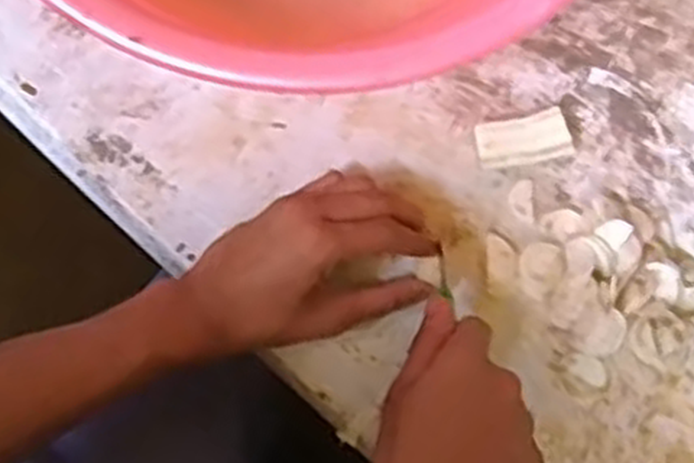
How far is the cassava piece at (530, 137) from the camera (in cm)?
57.2
